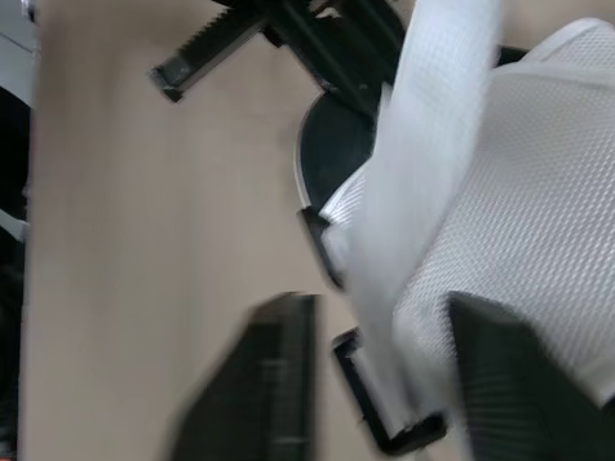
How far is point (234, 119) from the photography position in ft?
0.72

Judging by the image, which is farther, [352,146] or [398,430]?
[352,146]

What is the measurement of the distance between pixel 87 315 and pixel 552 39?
197 millimetres

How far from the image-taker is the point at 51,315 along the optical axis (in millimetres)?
220

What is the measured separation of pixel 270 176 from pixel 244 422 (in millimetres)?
146

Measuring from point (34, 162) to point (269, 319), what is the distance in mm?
231

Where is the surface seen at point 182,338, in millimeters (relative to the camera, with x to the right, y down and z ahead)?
(-47, 41, 190)

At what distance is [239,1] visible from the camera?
171mm

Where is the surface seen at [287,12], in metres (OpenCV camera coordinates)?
(-0.006, -0.066, 0.155)

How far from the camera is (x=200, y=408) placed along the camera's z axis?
0.07 metres

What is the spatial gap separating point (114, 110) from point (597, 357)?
23.4 centimetres

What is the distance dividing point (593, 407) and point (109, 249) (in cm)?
20.0

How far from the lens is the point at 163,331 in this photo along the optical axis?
194mm

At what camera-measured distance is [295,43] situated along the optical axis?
0.16 meters

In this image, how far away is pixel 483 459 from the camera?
0.221 feet

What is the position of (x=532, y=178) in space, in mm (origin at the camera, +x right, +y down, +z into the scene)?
(49, -11, 108)

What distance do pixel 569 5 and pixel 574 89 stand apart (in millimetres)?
85

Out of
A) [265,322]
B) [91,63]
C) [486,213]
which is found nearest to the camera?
[265,322]

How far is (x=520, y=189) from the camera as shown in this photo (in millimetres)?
109

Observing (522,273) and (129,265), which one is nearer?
(522,273)

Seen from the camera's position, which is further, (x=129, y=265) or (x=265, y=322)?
(x=129, y=265)

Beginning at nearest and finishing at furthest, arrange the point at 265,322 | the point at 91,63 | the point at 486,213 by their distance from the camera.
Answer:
the point at 265,322
the point at 486,213
the point at 91,63

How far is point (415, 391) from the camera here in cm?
9.4
